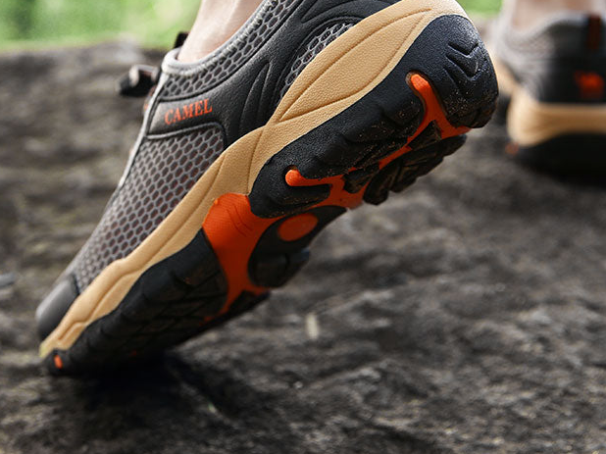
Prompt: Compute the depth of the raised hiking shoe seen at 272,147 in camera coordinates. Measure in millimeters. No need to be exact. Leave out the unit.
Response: 557

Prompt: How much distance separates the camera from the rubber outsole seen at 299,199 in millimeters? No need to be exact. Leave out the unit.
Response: 550

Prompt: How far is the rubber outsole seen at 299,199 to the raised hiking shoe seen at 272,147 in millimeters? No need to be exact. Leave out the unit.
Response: 27

